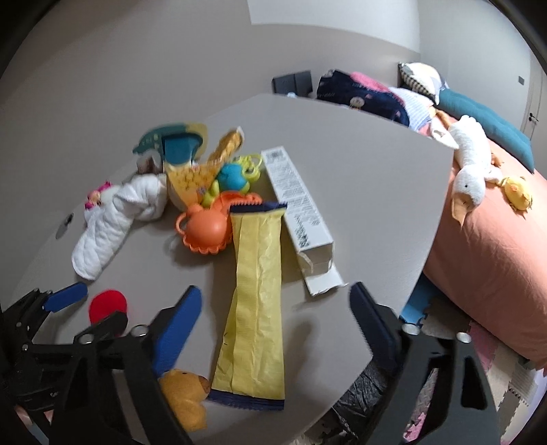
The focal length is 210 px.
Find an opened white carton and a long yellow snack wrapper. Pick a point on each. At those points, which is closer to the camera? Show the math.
Opened white carton: at (297, 209), depth ≈ 16.2 cm
Long yellow snack wrapper: at (256, 294), depth ≈ 12.1 cm
Compare the depths: 12.1 < 16.2
Closer to the camera: long yellow snack wrapper
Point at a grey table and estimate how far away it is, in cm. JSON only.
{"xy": [359, 171], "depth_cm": 22.4}
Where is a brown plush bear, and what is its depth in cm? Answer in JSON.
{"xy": [185, 397], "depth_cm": 8.5}
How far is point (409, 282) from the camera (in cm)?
13.7
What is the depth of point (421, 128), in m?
0.655
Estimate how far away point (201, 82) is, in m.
0.362
